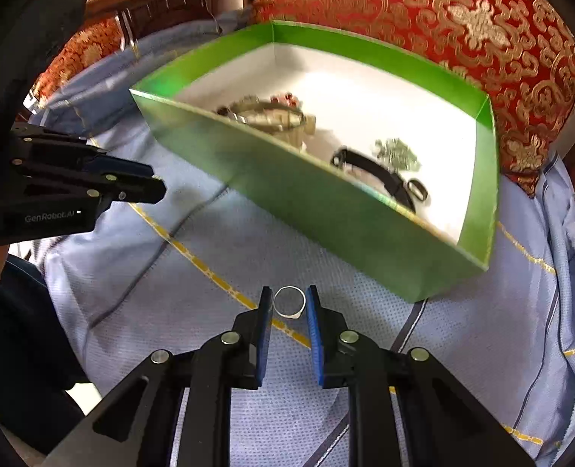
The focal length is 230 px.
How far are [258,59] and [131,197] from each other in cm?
24.4

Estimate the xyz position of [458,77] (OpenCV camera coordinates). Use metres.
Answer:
(0.167, -0.154, 0.141)

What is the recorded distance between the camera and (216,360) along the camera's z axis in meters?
0.066

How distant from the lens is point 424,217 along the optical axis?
156 mm

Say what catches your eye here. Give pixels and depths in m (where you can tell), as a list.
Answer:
- plain silver band ring (290, 301)
- black-strapped watch (380, 175): 0.151 m
- pale blue striped cloth (150, 291): 0.139 m

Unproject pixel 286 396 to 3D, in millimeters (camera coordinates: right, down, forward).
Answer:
(-1, 93, 110)

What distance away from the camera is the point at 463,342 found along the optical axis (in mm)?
113

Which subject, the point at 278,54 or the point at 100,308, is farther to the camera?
the point at 278,54

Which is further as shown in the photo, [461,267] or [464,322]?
[464,322]

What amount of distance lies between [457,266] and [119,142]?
329 millimetres

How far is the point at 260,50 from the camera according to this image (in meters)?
0.234

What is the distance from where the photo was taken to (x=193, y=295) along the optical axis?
0.457 feet

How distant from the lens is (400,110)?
0.694 feet

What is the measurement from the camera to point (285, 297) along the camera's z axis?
136 millimetres

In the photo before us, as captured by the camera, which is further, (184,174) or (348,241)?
(184,174)

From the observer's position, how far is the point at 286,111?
0.183 metres

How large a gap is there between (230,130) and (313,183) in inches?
2.00

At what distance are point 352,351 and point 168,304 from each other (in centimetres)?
12.0
